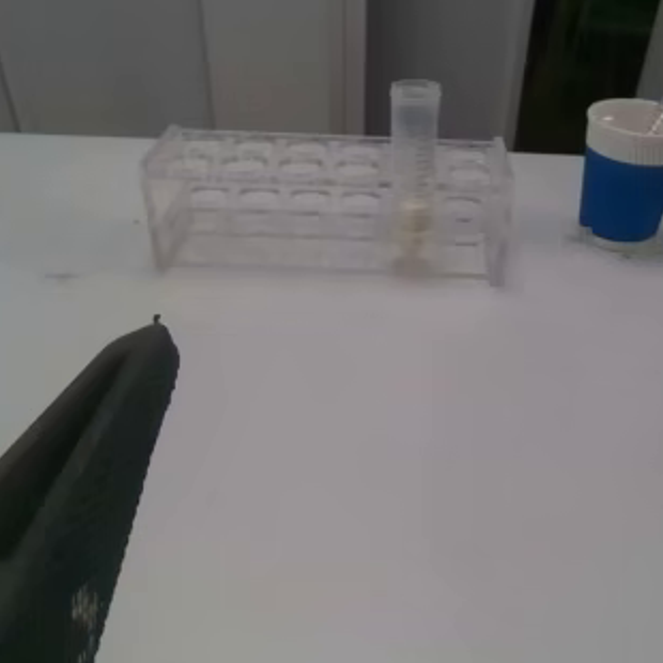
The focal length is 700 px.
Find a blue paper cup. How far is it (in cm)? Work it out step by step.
Location: (631, 172)
Opposite edges: (633, 242), (646, 101)
Span in pixels = √((646 - 633)² + (242 - 101)²) = 142 px
Real span ≈ 10.2 cm
Depth = focal length × real span / span in pixels = 700 × 10.2 / 142 = 50.3 cm
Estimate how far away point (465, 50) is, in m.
1.172
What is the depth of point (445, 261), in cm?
47.9
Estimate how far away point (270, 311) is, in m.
0.444
